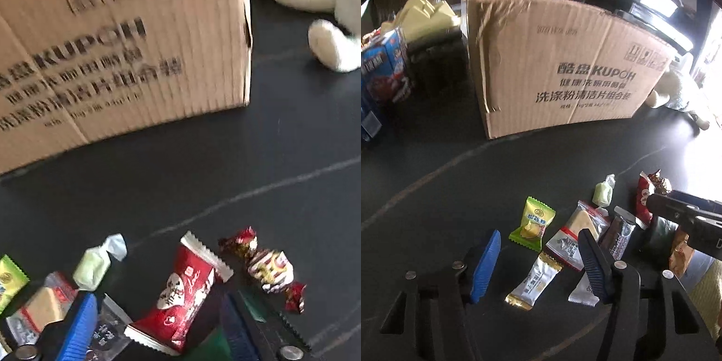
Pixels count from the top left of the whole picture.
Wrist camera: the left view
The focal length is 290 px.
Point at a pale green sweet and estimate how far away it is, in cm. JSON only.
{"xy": [98, 266], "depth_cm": 17.6}
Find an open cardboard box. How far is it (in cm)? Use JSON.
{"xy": [84, 60], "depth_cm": 14.4}
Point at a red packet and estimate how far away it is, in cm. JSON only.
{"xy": [178, 309], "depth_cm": 14.8}
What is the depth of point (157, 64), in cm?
15.7
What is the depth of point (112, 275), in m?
0.184
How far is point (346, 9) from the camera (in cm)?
20.0
